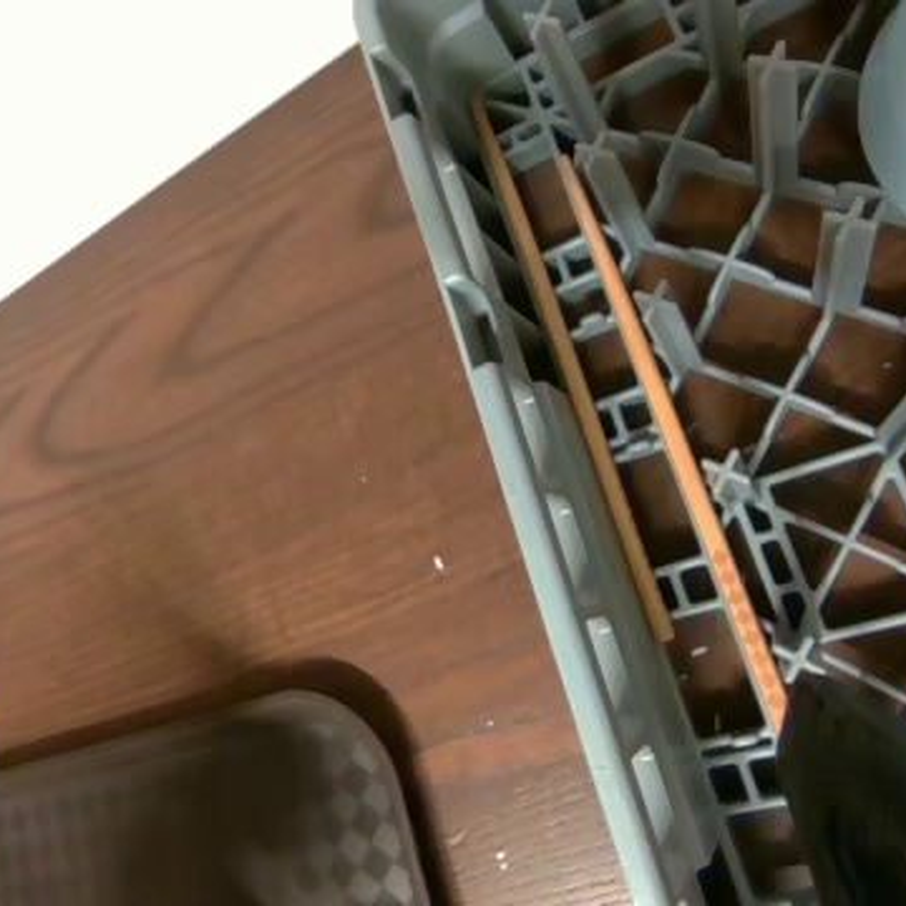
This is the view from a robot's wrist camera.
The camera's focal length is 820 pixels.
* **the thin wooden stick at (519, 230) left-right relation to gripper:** right
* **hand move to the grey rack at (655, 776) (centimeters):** right by 8.4 / down by 11.3 / forward by 10.4
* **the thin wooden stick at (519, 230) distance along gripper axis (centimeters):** 27.4
